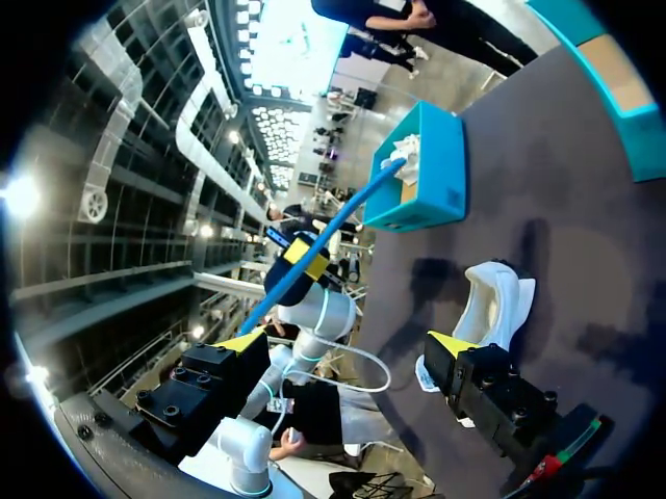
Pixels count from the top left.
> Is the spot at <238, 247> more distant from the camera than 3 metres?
Yes
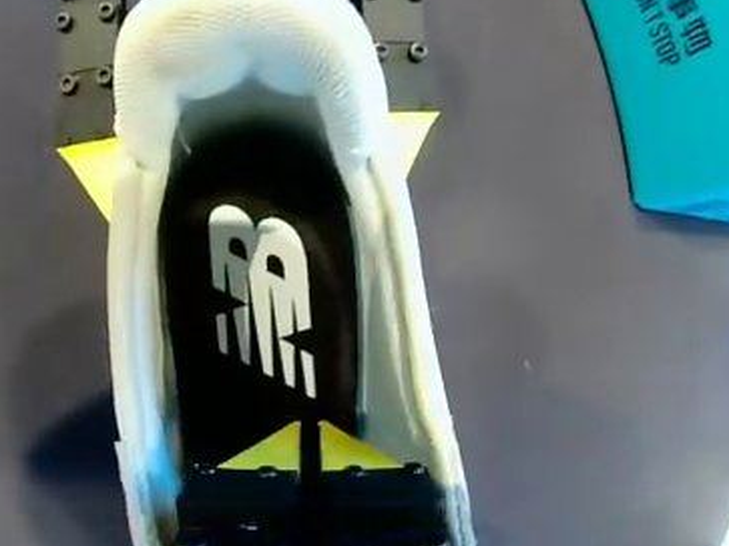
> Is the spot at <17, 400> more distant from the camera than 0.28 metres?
No
